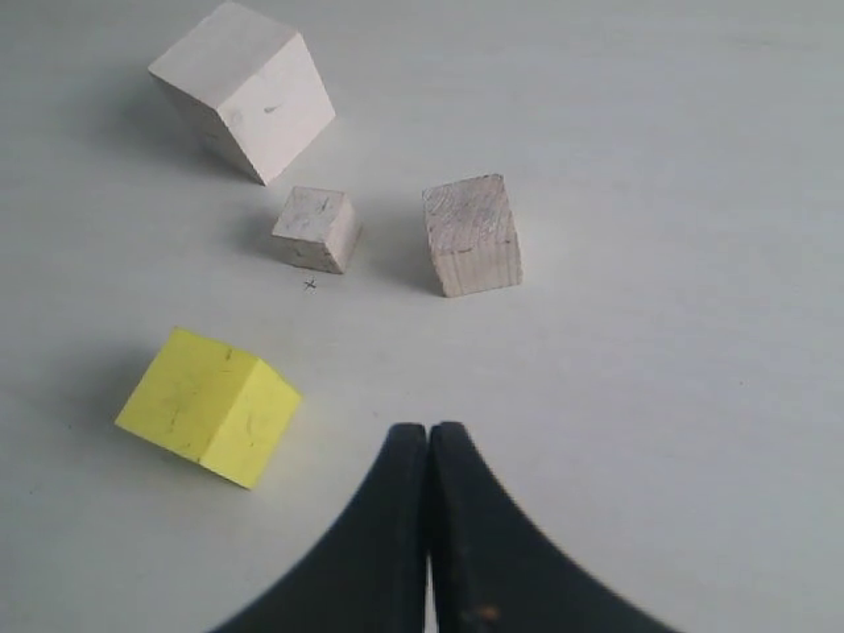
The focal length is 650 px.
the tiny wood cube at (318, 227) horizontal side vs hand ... Left
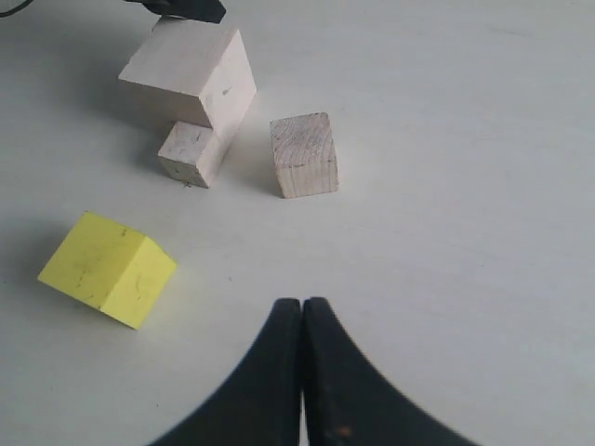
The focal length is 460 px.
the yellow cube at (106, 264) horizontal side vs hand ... Left
